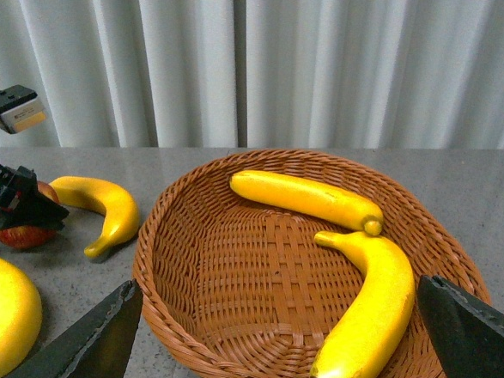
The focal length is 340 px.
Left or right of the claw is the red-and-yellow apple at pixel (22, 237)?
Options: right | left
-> left
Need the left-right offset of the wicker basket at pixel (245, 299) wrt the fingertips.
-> left by 0.005m
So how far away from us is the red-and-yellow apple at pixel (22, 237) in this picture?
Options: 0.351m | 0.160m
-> 0.351m
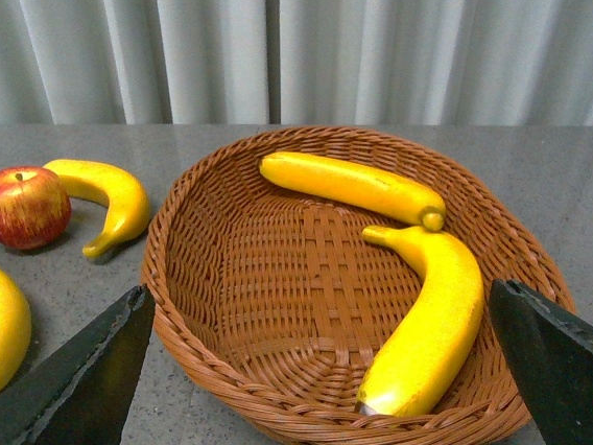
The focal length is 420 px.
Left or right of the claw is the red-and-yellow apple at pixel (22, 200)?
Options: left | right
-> left
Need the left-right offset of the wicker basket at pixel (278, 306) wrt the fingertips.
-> left by 0.006m
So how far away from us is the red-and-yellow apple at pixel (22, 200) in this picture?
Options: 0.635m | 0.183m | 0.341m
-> 0.341m
